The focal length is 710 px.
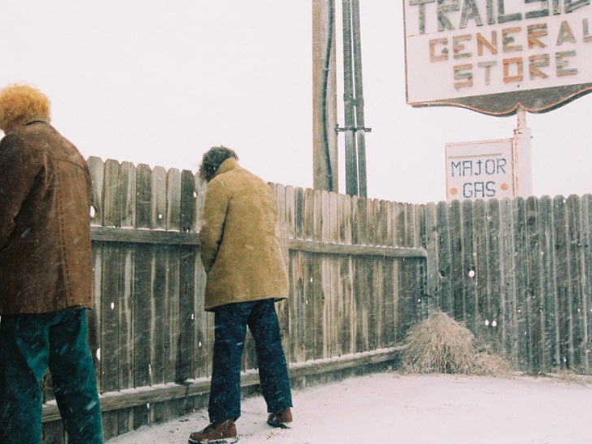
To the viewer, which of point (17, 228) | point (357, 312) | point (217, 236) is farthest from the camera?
point (357, 312)

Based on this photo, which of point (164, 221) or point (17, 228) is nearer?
point (17, 228)

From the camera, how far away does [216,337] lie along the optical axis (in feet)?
14.1

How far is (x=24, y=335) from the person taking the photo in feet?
9.50

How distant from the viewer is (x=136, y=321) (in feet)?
14.9

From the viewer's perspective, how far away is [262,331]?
444 centimetres

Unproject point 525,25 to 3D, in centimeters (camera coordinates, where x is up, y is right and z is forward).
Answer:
(295, 344, 1098)

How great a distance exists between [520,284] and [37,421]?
18.8 ft

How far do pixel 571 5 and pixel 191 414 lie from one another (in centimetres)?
886

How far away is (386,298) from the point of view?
24.7 ft

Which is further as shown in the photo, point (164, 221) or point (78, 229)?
point (164, 221)

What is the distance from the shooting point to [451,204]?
7.97m

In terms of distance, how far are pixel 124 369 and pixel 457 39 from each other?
28.3 feet

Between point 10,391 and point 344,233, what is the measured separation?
14.6 ft

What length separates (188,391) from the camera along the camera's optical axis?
4855 millimetres

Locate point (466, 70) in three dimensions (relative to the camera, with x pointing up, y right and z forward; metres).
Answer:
(2.33, 2.62, 11.18)

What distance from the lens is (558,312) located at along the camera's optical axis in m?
7.29

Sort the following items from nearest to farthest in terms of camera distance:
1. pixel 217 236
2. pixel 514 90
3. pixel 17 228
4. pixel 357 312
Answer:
1. pixel 17 228
2. pixel 217 236
3. pixel 357 312
4. pixel 514 90

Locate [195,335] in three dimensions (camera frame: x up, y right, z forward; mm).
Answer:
(-802, -714, 5002)

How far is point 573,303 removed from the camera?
7.23 m

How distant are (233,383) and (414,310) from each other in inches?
163

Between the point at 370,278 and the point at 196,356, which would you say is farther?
the point at 370,278

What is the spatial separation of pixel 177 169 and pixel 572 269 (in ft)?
14.3
